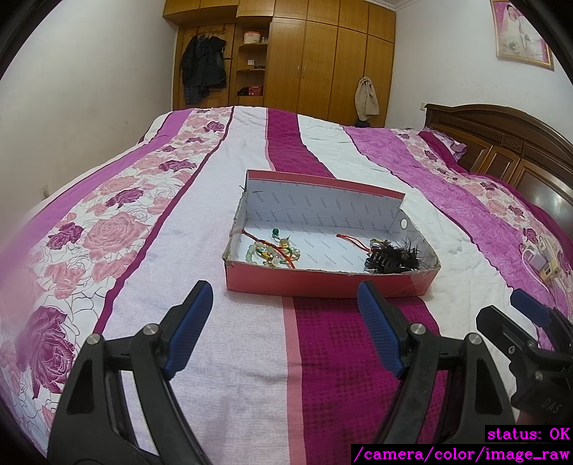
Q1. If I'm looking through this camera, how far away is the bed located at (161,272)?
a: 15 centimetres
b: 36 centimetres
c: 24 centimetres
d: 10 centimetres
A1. c: 24 centimetres

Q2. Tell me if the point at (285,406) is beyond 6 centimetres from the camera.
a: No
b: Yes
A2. b: Yes

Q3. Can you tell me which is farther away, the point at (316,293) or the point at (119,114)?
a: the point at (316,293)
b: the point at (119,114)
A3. b: the point at (119,114)

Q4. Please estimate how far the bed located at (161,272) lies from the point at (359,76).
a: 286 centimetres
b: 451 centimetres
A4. a: 286 centimetres

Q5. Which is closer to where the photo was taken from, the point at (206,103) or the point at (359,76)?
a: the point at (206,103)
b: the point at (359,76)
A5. b: the point at (359,76)

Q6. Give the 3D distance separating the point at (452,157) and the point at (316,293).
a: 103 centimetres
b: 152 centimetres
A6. b: 152 centimetres

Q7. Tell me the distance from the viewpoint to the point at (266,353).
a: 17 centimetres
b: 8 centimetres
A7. a: 17 centimetres

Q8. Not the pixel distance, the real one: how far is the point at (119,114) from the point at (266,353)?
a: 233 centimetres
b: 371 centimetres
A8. a: 233 centimetres

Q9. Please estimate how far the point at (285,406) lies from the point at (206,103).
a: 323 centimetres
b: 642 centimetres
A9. a: 323 centimetres

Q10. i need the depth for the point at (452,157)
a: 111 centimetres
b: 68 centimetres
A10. a: 111 centimetres

